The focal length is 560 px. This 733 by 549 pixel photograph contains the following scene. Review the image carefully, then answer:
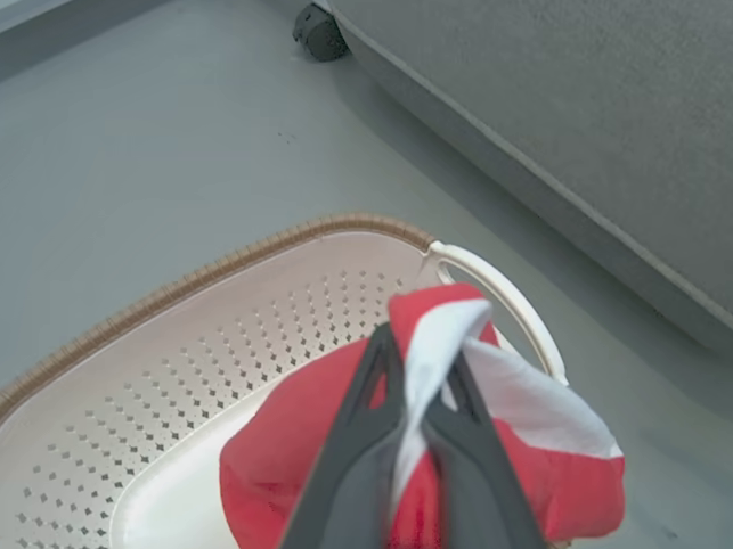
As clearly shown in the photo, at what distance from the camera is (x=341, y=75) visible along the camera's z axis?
2.048ft

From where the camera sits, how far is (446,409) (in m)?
0.080

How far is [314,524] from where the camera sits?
0.064 meters

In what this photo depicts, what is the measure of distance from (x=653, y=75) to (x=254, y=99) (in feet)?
1.353

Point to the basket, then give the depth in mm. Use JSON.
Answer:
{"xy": [124, 419], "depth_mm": 351}

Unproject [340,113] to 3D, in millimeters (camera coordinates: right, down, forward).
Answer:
(-25, -168, 596)

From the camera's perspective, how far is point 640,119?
1.066 ft

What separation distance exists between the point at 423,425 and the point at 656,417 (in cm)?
43.6

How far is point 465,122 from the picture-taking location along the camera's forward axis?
1.473ft

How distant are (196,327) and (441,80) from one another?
262mm

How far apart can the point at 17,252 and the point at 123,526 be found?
270mm

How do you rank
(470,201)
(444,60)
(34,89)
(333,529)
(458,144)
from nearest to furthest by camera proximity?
(333,529)
(444,60)
(458,144)
(470,201)
(34,89)

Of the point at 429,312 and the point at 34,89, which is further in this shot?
the point at 34,89

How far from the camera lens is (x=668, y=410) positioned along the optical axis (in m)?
0.440

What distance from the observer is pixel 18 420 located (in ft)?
0.944

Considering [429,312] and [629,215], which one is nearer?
[429,312]

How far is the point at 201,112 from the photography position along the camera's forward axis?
593 millimetres

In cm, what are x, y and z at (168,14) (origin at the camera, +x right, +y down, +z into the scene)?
(-22.7, -30.1, 67.2)
